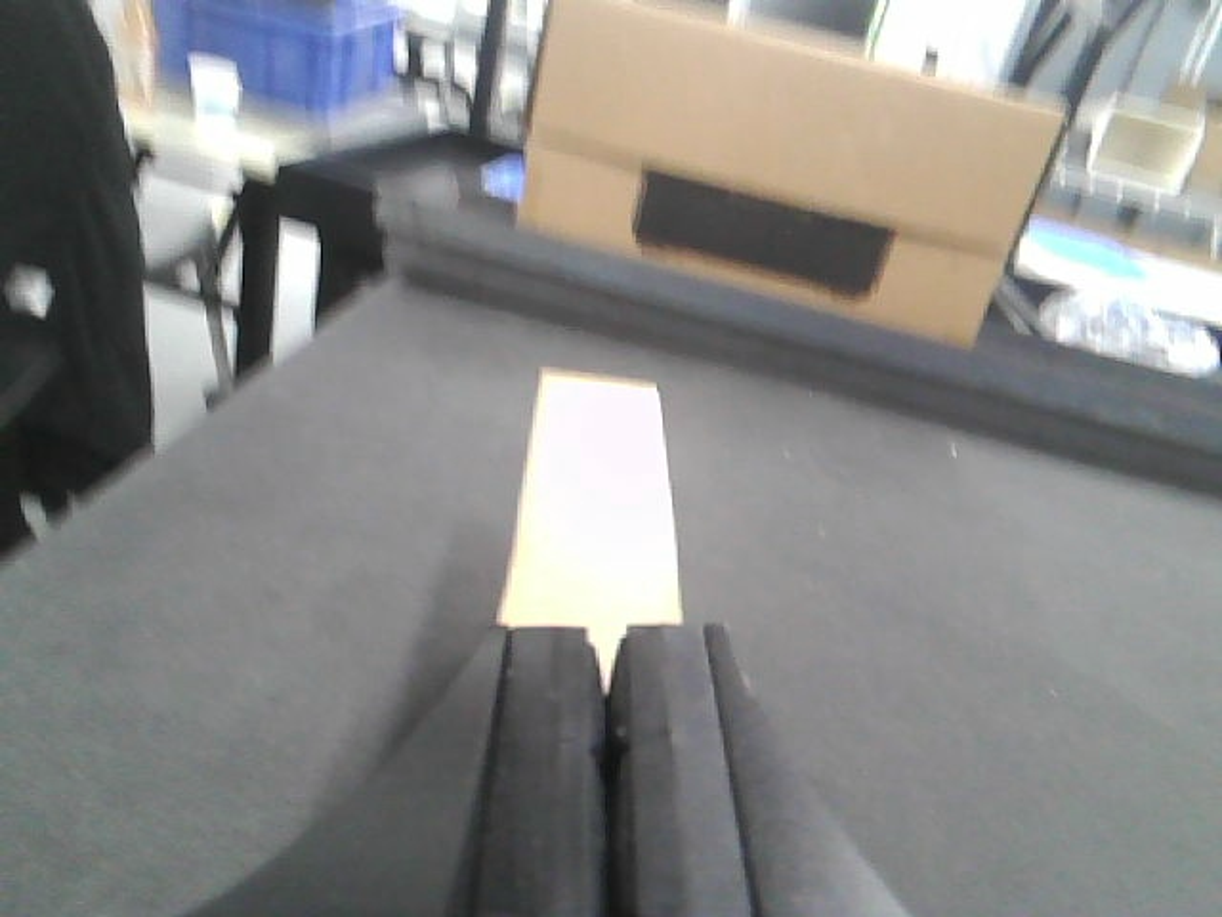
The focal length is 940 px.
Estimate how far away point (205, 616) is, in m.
0.45
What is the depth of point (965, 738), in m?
0.49
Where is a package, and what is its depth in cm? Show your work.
Pixel: (590, 490)
Opposite edges: (516, 516), (676, 544)
Size in the image = sqrt((676 - 516)^2 + (544 - 516)^2) = 162 px
Actual size ≈ 5.5 cm
Distance = focal length * actual size / size in the image = 940 * 5.5 / 162 = 31.9 cm
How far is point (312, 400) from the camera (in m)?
0.67
